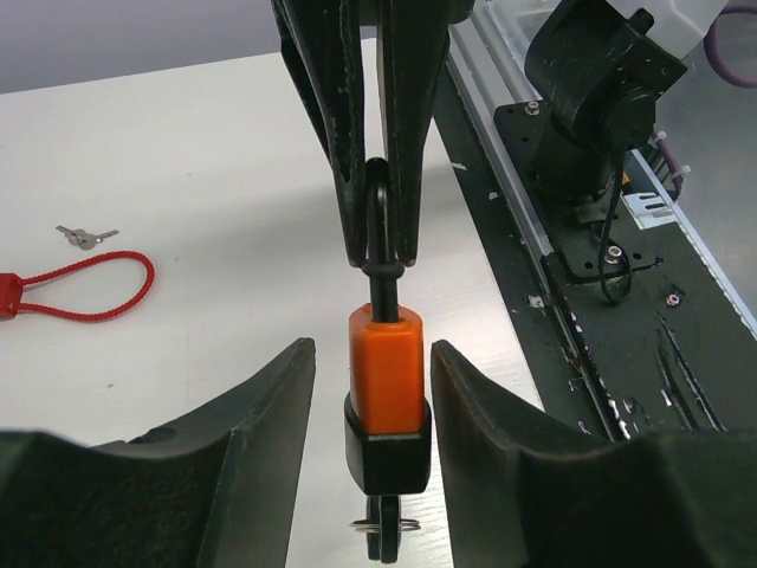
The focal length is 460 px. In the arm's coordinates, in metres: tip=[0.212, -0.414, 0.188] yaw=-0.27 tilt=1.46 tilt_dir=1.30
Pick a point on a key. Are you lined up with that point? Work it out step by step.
Key: pixel (90, 241)
Going straight down, the gripper lands at: (369, 348)
Gap right in the image ≈ -0.248 m
Gap up in the image ≈ 0.184 m
Image right, in the arm's axes = (cos(yaw), sin(yaw)) = (cos(-0.27), sin(-0.27)) = (0.964, -0.267)
Image up, in the arm's axes = (-sin(yaw), cos(yaw)) = (0.267, 0.964)
Move = gap right * image right + gap up * image up = -0.248 * (0.964, -0.267) + 0.184 * (0.267, 0.964) = (-0.190, 0.244) m
Goal = tip + move = (0.212, -0.414) + (-0.190, 0.244) = (0.022, -0.170) m
Length of the move = sqrt((-0.190)^2 + 0.244^2) = 0.309 m
Lined up (within 0.02 m)? 0.309 >= 0.02, so no
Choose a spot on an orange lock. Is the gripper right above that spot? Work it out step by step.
Orange lock: pixel (387, 397)
Going straight down, the gripper lands at: (369, 348)
Gap right in the image ≈ 0.006 m
Gap up in the image ≈ -0.026 m
Image right, in the arm's axes = (cos(yaw), sin(yaw)) = (cos(-0.27), sin(-0.27)) = (0.964, -0.267)
Image up, in the arm's axes = (-sin(yaw), cos(yaw)) = (0.267, 0.964)
Move = gap right * image right + gap up * image up = 0.006 * (0.964, -0.267) + (-0.026) * (0.267, 0.964) = (-0.001, -0.027) m
Goal = tip + move = (0.212, -0.414) + (-0.001, -0.027) = (0.211, -0.441) m
Length of the move = sqrt((-0.001)^2 + (-0.027)^2) = 0.027 m
Lined up (within 0.02 m)? 0.027 >= 0.02, so no
